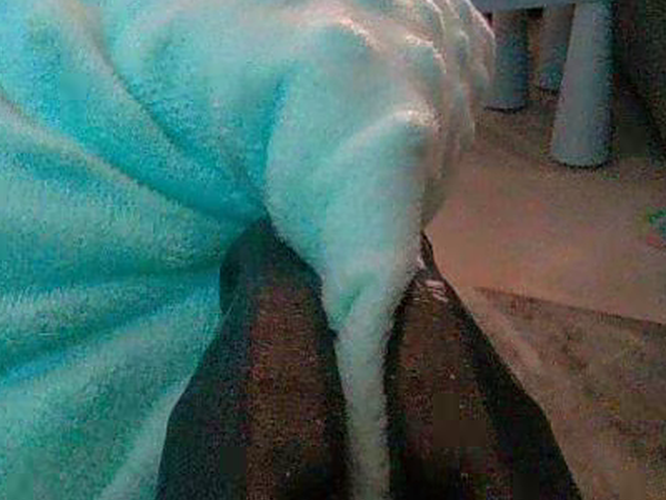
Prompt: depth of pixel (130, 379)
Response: 9.3cm

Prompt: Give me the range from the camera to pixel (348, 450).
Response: 6.2cm

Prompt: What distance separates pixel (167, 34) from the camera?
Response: 10.1cm

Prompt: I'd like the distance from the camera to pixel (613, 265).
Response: 85.8cm

